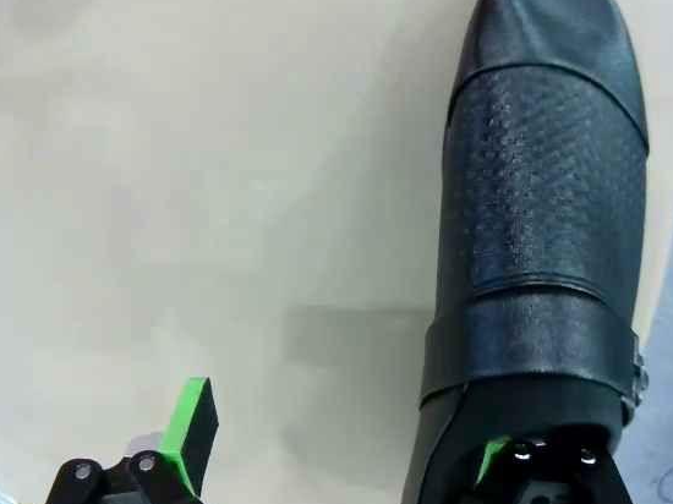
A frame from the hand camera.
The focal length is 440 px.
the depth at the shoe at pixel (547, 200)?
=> Estimated at 11.6 centimetres.
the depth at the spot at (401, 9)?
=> Estimated at 16.7 centimetres.
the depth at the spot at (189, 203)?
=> Estimated at 20.0 centimetres.
